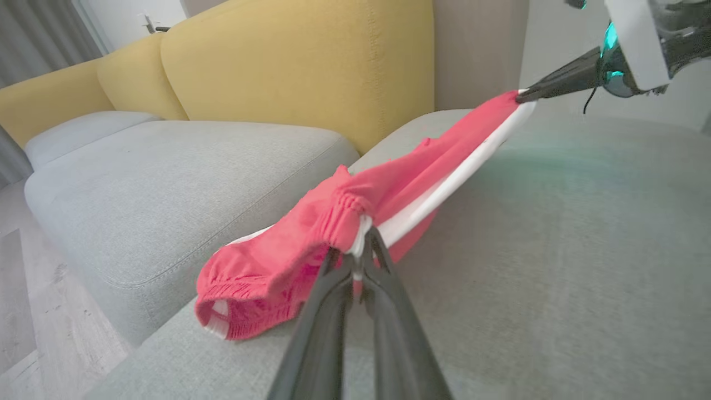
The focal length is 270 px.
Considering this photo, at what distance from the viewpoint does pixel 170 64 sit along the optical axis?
1107 mm

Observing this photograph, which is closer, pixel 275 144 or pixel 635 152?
pixel 635 152

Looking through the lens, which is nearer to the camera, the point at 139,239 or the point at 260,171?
the point at 139,239

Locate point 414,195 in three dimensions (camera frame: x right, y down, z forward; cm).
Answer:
(3.1, -0.9, 14.2)

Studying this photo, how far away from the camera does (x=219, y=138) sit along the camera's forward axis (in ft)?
2.282

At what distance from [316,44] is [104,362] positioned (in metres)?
0.941

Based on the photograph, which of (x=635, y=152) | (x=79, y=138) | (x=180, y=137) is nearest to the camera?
(x=635, y=152)

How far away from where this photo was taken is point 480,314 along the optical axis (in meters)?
0.188

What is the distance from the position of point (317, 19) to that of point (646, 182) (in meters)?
0.645

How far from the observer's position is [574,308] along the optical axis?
18.0 cm

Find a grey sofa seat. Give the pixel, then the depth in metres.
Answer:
(167, 167), 0.590 metres

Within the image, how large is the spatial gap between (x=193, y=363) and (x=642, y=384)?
11.59 inches

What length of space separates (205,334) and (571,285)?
0.956 ft

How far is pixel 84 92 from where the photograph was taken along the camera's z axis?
176.7 centimetres

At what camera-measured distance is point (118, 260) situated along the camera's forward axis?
393 millimetres

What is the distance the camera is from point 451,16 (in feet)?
2.305

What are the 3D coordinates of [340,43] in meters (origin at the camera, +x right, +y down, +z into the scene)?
(-0.032, -0.371, 0.589)

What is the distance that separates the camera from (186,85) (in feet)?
3.633

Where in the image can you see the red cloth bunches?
[333, 222]
